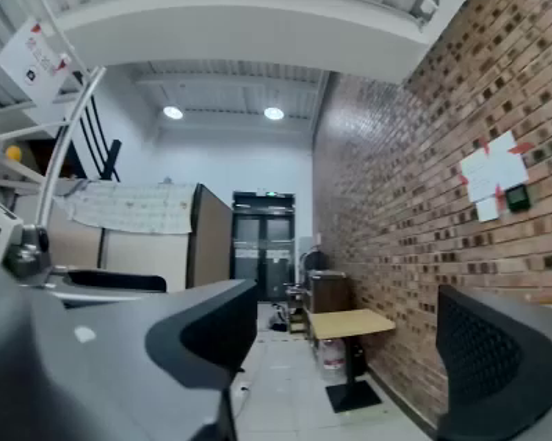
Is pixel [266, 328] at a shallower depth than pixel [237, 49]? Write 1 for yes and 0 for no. 0
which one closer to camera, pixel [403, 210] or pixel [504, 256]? pixel [504, 256]
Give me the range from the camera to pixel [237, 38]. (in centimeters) 103.8
